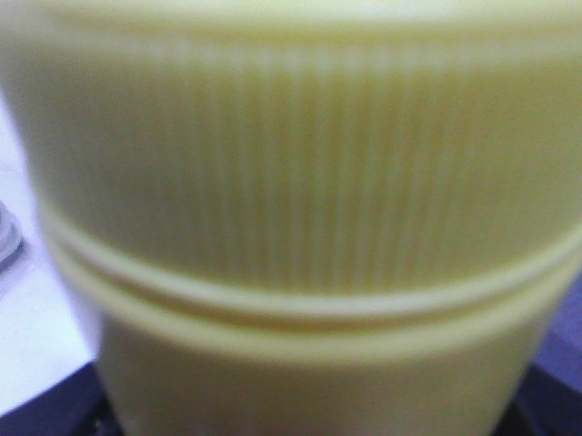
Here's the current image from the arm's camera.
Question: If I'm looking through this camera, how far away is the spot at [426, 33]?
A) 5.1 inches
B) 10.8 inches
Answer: A

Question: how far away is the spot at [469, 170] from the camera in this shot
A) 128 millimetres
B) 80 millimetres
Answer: A

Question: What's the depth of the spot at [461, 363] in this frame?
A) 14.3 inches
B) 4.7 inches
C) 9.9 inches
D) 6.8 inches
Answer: B

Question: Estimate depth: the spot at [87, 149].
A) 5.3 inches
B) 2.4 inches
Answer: A

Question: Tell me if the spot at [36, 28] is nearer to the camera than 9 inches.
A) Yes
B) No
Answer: A

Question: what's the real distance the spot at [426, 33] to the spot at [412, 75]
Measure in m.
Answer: 0.015 metres

